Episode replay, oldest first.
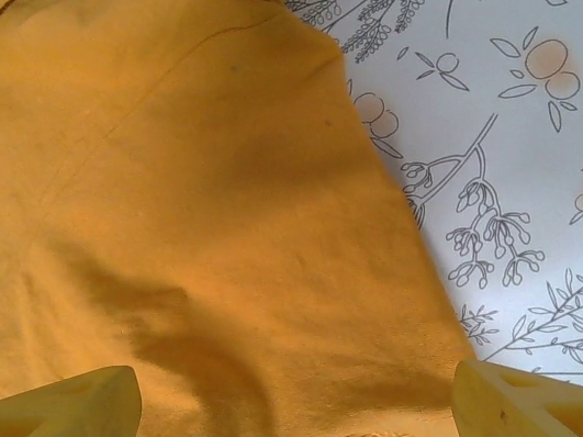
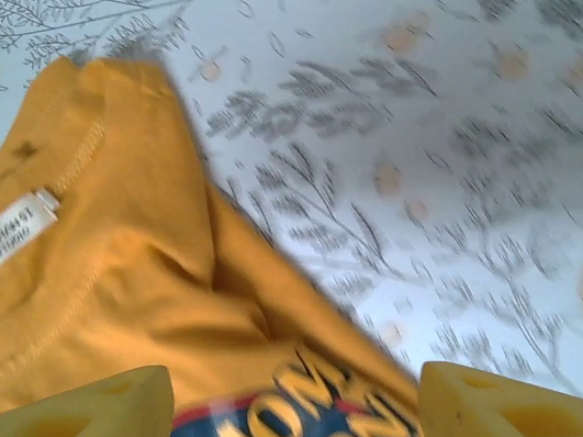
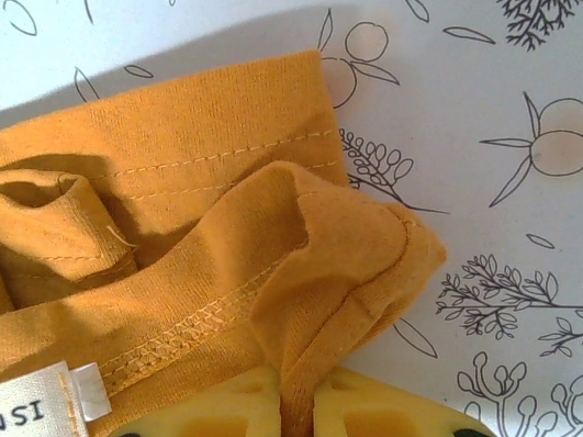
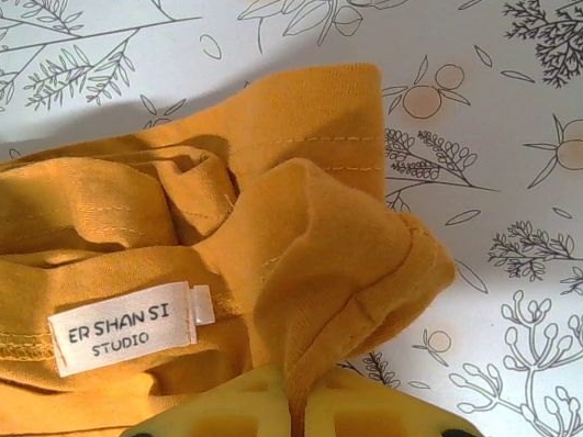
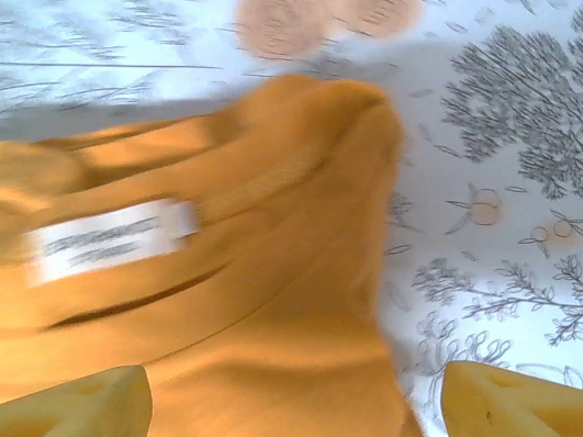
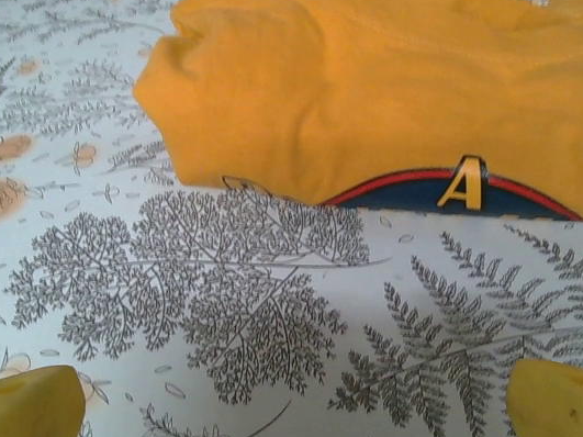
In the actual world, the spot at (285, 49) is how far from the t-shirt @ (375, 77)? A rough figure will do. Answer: 0.04 metres
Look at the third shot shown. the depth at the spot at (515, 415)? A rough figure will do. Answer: 0.09 metres
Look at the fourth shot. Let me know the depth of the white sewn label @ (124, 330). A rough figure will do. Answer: 0.11 metres
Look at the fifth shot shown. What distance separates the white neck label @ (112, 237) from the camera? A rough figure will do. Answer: 0.12 metres
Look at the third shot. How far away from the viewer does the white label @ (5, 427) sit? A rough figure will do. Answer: 0.08 metres
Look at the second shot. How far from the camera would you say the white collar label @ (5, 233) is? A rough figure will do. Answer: 0.19 metres
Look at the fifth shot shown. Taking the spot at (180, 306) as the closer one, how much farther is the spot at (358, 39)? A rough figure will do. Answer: 0.06 metres
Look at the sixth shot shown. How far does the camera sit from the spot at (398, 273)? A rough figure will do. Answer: 0.18 metres
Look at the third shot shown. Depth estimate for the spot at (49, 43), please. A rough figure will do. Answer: 0.10 metres
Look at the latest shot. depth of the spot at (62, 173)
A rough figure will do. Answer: 0.22 metres
